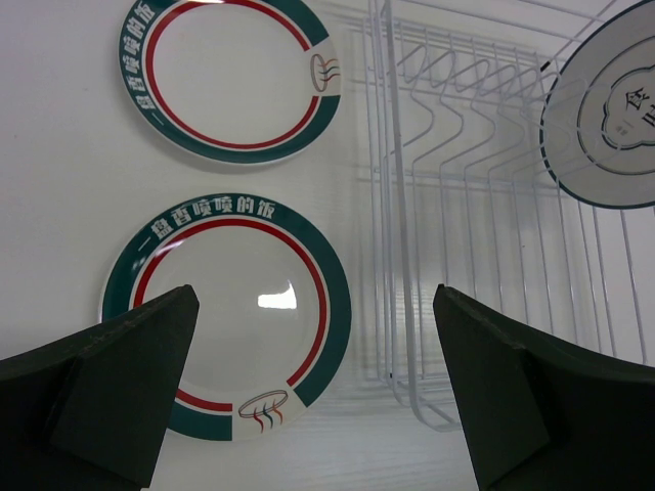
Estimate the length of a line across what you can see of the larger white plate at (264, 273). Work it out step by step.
True size: about 19.8 cm
Opposite edges: (169, 209), (299, 414)
Size in pixels = sqrt((299 - 169)^2 + (414 - 209)^2) = 243 px
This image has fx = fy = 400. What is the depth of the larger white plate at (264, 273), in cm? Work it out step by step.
Distance = focal length * true size / size in pixels = 400 * 19.8 / 243 = 32.6 cm
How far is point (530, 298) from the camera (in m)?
0.435
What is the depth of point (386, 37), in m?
0.446
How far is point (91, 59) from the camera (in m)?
0.346
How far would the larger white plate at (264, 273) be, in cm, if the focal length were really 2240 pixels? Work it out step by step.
Distance = focal length * true size / size in pixels = 2240 * 19.8 / 243 = 182.5 cm
